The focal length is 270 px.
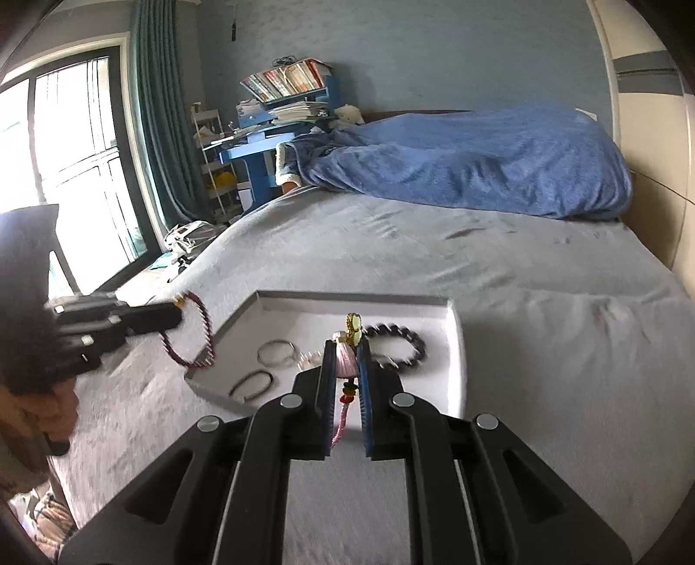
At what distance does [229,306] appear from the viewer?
17.36 inches

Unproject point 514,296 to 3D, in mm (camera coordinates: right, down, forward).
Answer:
(269, 17, 362)

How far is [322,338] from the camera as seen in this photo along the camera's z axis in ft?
1.14

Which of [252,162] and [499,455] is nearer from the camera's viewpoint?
[499,455]

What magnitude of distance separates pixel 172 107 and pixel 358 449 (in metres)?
2.35

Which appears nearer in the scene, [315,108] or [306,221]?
[306,221]

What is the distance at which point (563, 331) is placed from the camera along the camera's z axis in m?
0.28

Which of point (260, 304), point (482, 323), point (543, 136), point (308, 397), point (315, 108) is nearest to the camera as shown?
point (308, 397)

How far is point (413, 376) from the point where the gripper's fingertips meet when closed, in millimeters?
173

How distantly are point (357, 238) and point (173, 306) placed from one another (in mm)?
499

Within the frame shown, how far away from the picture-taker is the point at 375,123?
113.7cm

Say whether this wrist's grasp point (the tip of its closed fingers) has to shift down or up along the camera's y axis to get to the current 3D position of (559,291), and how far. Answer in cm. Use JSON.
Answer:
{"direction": "up", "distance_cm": 2.5}

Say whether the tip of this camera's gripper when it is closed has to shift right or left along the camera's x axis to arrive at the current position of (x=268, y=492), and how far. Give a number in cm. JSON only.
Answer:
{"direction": "left", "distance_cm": 1.8}

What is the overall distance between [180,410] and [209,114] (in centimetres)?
236.8

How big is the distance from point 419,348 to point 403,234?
0.37m

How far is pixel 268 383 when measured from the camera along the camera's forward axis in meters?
0.29

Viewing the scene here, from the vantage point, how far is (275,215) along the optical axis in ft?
2.60

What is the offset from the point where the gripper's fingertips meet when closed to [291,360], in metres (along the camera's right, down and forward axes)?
(-0.067, 0.057, 0.191)

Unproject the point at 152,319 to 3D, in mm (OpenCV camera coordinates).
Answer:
(-126, 22, 142)

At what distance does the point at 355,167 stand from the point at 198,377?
90.4cm

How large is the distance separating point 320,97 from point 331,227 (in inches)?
48.96

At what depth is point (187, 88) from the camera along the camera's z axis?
1519 mm

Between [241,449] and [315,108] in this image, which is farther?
[315,108]

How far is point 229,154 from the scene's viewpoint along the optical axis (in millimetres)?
1542

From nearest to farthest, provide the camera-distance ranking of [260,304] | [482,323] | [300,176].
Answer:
[482,323], [260,304], [300,176]

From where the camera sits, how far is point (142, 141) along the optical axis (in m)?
1.31

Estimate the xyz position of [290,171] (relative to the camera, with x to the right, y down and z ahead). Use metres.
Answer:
(-0.220, -0.462, 1.005)
